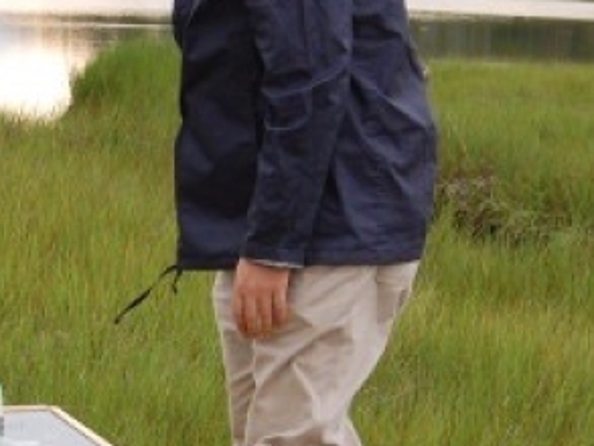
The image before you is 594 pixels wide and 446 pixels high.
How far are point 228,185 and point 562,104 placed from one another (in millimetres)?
12732

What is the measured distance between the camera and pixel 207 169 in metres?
3.20

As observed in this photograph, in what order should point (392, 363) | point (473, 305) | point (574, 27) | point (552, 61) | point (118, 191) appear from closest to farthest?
point (392, 363) < point (473, 305) < point (118, 191) < point (552, 61) < point (574, 27)

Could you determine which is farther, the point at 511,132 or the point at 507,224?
the point at 511,132

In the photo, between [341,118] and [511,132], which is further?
[511,132]

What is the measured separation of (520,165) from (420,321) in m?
4.93

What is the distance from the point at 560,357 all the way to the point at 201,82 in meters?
2.78

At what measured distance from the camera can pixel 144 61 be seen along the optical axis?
14.8 m

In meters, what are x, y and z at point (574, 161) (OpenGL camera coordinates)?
(1.45, 0.33, -10.74)

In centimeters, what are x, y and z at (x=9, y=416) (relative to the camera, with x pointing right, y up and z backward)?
(-49, -33, -339)

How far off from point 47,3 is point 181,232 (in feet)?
121

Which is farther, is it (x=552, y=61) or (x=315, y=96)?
(x=552, y=61)

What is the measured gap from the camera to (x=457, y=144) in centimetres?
1150

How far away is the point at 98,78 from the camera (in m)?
15.1

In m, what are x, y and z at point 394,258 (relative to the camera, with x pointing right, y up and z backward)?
(0.15, -0.06, -3.17)

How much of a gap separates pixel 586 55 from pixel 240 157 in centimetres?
2520

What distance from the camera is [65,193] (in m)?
8.74

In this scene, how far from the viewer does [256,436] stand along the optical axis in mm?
3283

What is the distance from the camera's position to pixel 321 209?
310 cm

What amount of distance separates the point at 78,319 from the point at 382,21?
265 centimetres

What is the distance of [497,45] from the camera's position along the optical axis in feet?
98.2

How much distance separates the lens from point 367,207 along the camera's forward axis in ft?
10.2

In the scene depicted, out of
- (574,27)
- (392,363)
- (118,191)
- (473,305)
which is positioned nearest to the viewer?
(392,363)
